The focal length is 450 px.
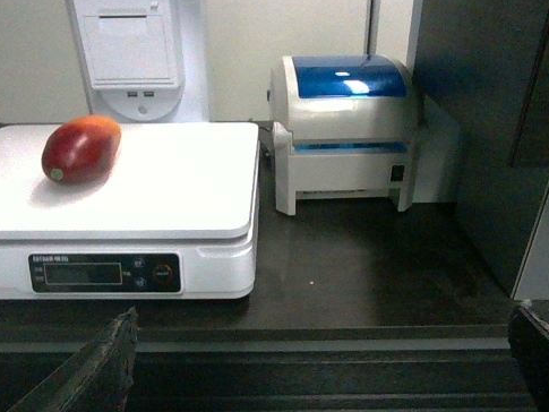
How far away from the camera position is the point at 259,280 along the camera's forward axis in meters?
0.458

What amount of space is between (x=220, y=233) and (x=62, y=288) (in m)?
0.144

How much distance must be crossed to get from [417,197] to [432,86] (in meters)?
0.163

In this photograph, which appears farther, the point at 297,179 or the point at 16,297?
the point at 297,179

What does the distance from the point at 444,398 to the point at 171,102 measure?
1.723 feet

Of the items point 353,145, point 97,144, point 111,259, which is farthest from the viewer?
point 353,145

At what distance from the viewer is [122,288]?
0.387 meters

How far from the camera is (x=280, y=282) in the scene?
456 mm

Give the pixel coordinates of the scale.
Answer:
(188,185)

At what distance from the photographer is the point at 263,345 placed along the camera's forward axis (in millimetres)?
402

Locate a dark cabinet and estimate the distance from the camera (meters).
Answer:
(516, 77), 0.296 meters

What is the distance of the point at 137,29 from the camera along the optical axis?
1.978ft

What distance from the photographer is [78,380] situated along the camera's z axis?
2.99 inches

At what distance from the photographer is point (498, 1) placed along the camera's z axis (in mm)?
320

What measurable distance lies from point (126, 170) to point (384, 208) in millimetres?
320

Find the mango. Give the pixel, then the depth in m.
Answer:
(80, 149), 0.421 m

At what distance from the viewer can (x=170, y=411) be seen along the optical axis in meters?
0.433

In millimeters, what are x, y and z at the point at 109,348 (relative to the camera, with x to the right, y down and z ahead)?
(-31, 27, 85)

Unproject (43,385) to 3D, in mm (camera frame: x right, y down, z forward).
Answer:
(-39, 31, 76)
